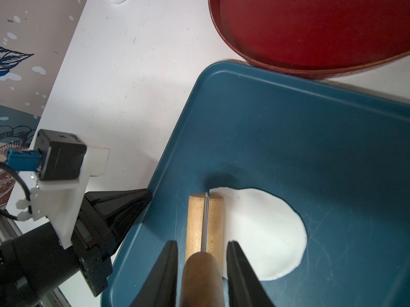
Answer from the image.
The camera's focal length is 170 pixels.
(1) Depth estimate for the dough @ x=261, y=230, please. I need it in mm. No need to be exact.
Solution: 189mm
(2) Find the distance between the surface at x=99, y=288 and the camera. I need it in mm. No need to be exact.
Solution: 170mm
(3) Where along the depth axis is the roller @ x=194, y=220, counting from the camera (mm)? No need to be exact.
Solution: 170mm
